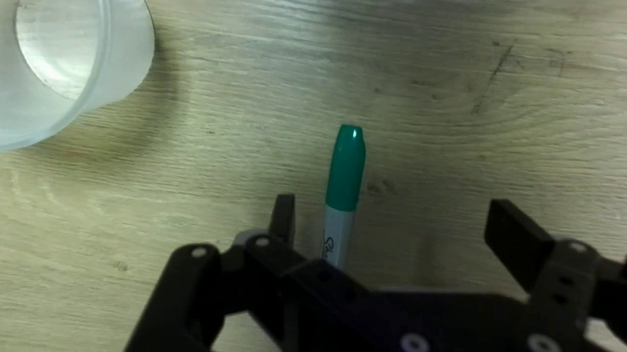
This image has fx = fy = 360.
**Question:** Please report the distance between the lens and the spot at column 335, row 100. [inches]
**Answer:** Approx. 8.7 in

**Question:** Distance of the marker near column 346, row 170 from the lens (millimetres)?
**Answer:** Approx. 222 mm

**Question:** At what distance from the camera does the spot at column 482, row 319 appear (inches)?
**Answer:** Approx. 3.4 in

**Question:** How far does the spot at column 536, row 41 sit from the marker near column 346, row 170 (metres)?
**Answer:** Approx. 0.136 m

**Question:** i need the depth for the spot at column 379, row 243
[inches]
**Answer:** Approx. 9.6 in

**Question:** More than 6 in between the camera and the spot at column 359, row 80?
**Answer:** Yes

